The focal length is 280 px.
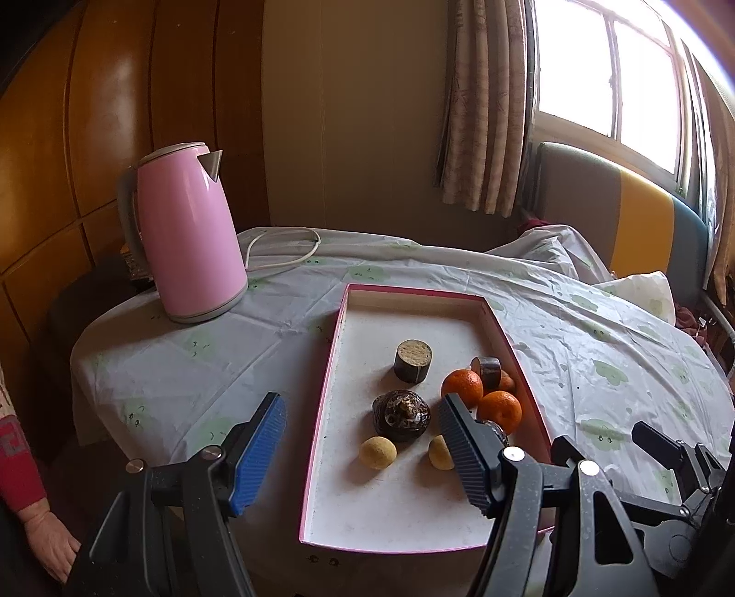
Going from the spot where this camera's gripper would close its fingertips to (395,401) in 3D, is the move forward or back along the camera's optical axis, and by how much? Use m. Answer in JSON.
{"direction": "forward", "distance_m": 0.091}

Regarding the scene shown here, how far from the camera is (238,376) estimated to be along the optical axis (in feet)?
0.903

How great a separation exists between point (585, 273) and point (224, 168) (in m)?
1.642

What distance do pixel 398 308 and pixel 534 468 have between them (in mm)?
313

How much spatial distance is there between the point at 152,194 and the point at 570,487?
428 millimetres

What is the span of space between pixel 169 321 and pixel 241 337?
144 mm

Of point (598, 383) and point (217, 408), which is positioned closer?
point (217, 408)

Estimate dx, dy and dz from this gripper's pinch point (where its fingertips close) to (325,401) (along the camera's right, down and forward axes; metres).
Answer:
(-0.030, 0.032, 0.099)

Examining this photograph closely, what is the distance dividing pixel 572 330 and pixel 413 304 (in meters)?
0.265

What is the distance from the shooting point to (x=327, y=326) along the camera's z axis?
13.49 inches

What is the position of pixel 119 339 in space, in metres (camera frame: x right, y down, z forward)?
(-0.372, 0.028, 0.317)

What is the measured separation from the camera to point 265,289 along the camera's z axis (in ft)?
1.380

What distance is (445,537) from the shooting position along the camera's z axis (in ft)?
0.491

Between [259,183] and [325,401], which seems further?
[259,183]

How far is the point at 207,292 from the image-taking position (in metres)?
0.342

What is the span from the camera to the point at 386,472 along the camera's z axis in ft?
0.641

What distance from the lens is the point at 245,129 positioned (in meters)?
1.210

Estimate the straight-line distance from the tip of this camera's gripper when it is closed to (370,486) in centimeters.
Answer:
10.5

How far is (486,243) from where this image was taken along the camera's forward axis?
1231 mm

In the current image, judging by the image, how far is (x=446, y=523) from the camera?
0.159 m

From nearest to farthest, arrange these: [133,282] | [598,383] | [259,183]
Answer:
1. [598,383]
2. [133,282]
3. [259,183]

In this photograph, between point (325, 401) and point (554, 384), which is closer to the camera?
point (325, 401)

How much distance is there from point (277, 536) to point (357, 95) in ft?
5.209

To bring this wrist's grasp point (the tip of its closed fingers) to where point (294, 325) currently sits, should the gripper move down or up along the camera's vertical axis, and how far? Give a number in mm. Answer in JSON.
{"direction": "up", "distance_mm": 29}

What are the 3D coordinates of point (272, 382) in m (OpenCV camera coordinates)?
(-0.089, 0.062, 0.271)

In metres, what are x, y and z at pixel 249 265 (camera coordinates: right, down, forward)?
(-0.207, -0.102, 0.488)

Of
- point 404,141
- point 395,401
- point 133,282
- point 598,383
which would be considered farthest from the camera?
point 404,141
